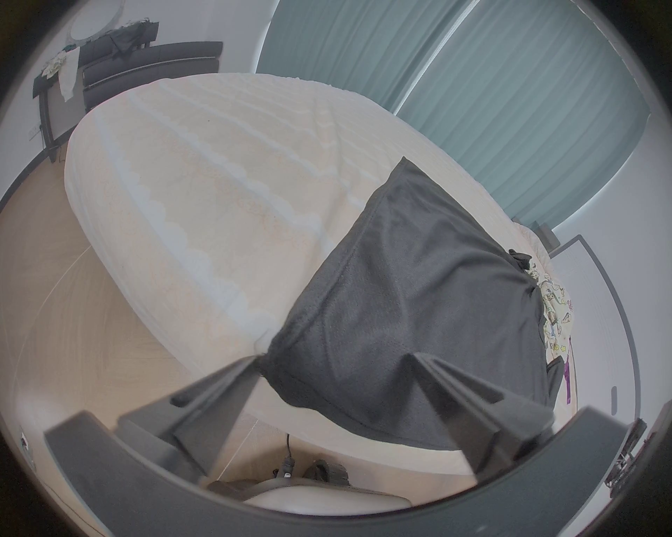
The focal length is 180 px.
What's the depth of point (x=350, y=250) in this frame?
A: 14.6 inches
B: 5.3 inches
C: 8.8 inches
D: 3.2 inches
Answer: B
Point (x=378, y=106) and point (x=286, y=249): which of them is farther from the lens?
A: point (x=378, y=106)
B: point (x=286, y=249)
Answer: A
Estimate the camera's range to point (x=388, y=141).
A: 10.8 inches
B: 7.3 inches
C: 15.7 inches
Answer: C
